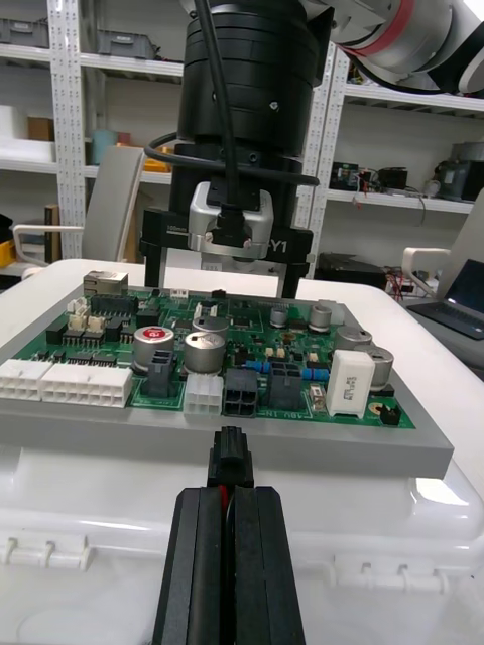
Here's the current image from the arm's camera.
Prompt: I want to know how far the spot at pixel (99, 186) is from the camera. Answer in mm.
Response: The camera is 1276 millimetres from the spot at pixel (99, 186).

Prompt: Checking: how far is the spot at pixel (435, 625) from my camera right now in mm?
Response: About 189 millimetres.

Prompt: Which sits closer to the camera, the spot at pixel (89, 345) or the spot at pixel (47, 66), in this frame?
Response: Should be the spot at pixel (89, 345).

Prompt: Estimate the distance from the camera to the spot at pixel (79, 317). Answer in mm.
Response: Roughly 214 millimetres from the viewpoint.

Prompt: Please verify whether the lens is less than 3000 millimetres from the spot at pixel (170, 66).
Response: yes

